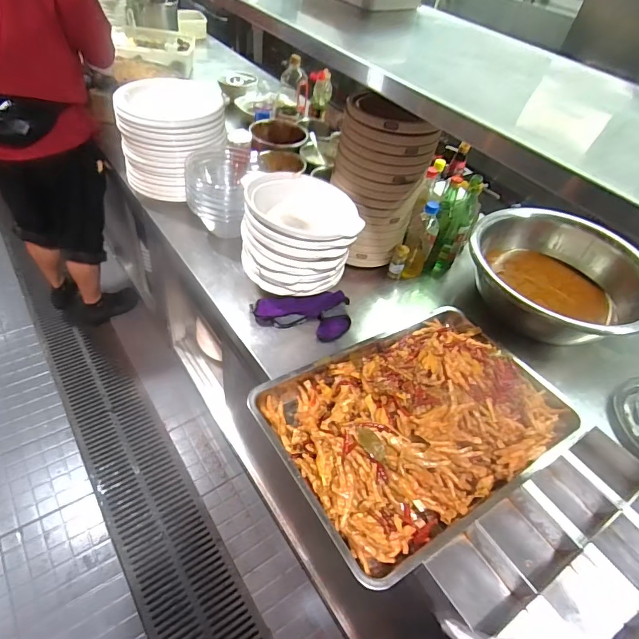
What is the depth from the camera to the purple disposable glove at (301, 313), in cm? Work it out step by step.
Opposite edges: (251, 310), (349, 301)
Actual size parallel to the image plane ≈ 23.0 cm
Apparent size = √((349 - 251)² + (310 - 301)²) = 98 px
Focal length ≈ 430 px
Depth = focal length · actual size / apparent size = 430 · 23.0 / 98 = 100.9 cm
